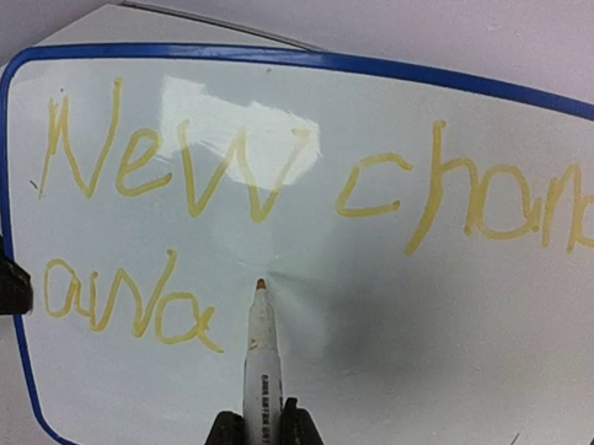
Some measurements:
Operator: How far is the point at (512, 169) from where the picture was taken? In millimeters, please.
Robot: 131 mm
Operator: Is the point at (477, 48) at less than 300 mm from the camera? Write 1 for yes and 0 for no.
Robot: 0
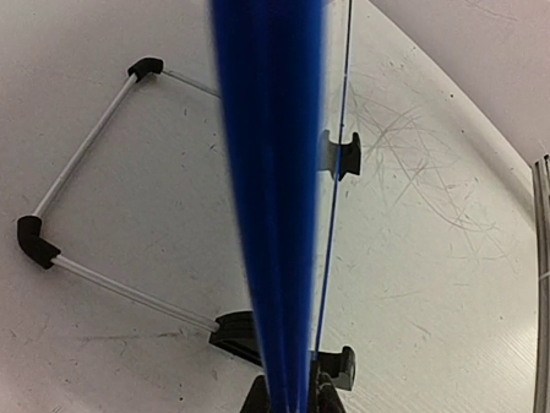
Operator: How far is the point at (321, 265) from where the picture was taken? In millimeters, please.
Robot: 259 mm
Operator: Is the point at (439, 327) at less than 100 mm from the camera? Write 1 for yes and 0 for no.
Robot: 0
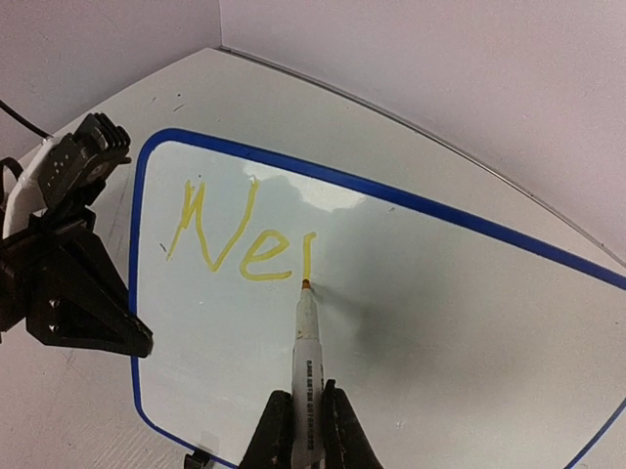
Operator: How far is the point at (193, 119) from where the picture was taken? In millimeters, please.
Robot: 461 mm
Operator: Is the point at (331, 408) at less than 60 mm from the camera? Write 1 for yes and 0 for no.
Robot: 0
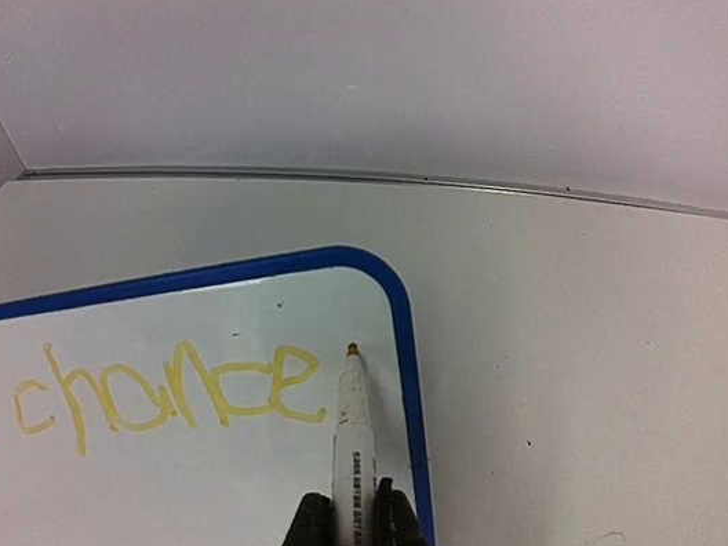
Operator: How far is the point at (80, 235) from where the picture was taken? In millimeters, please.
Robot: 493 mm
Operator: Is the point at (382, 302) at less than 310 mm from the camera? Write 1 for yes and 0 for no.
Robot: 1
